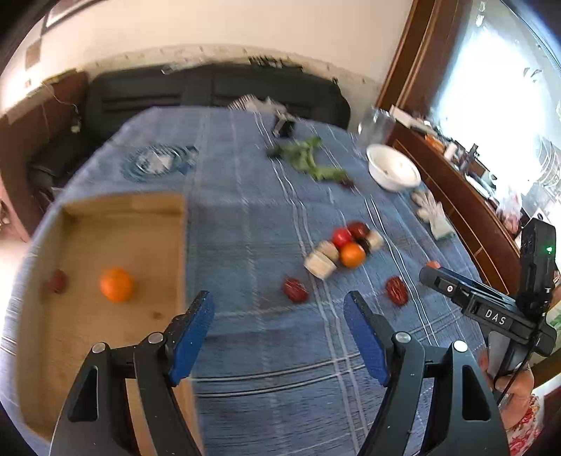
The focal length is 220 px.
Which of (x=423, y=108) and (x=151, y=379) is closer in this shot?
(x=151, y=379)

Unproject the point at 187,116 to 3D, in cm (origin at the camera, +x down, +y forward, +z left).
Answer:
(-33.4, 49.7, 25.8)

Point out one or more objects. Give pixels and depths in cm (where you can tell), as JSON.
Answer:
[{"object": "wooden cabinet", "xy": [455, 196], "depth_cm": 61.6}, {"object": "dark red date", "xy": [57, 281]}, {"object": "cardboard box", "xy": [175, 246], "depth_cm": 24.0}, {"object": "dark sofa", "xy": [210, 95], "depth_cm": 102.2}]

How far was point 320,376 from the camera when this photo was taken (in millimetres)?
179

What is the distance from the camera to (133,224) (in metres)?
0.24

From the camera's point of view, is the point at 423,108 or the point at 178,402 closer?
the point at 178,402

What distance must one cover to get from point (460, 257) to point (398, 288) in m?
0.27

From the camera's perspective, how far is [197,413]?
131mm

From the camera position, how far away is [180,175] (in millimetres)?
331

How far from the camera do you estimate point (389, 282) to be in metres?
0.26

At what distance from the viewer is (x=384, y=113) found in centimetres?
47.1

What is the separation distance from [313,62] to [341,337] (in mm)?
1599

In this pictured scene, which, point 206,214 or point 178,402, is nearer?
point 178,402

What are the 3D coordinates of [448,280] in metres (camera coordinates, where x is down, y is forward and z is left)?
(0.040, 0.149, -0.154)

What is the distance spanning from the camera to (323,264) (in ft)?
0.81

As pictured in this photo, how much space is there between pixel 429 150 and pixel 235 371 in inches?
41.37

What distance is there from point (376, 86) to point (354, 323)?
5.946ft

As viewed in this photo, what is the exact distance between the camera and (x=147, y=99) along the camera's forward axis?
942mm
